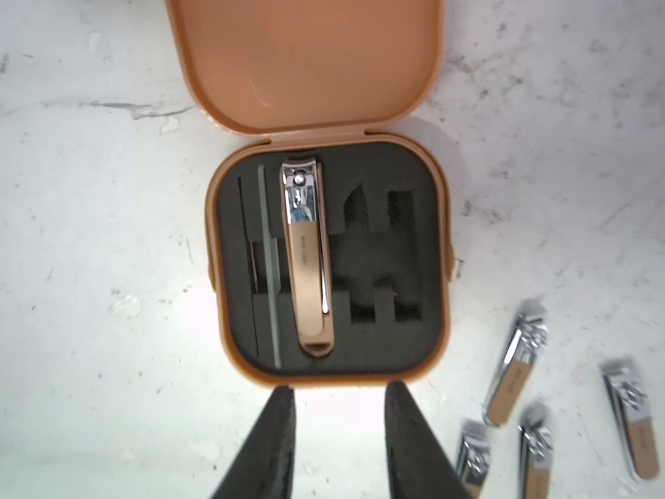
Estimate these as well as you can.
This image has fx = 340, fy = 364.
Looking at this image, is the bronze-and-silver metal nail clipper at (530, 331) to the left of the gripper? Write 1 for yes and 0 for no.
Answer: 0
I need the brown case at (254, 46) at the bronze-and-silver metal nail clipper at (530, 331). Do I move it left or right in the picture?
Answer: Right.
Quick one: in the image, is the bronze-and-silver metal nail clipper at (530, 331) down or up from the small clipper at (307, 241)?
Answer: Down.
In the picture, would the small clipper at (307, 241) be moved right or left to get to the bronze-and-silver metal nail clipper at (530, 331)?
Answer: Right.
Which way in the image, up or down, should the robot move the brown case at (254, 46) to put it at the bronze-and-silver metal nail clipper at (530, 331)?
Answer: Down.
